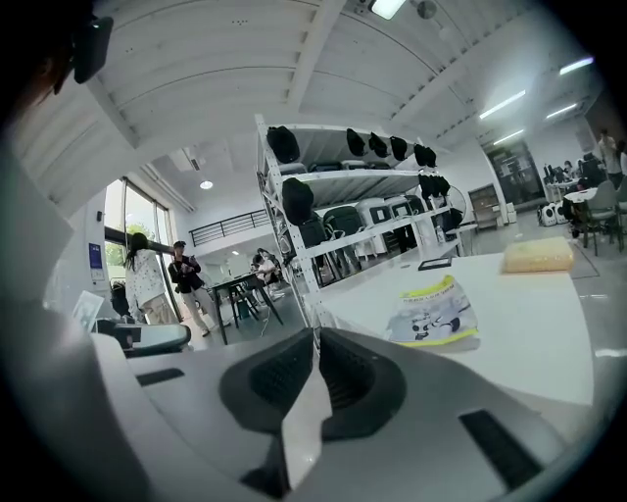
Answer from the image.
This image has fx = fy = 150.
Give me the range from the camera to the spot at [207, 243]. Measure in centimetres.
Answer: 564.3 centimetres
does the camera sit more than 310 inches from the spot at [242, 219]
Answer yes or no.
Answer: No
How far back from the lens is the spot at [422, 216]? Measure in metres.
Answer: 1.093 metres
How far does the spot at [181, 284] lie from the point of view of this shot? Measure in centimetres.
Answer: 184.7 centimetres
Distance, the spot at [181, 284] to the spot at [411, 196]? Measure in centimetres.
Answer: 338.3 centimetres
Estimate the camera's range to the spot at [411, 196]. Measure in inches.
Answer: 53.0 inches
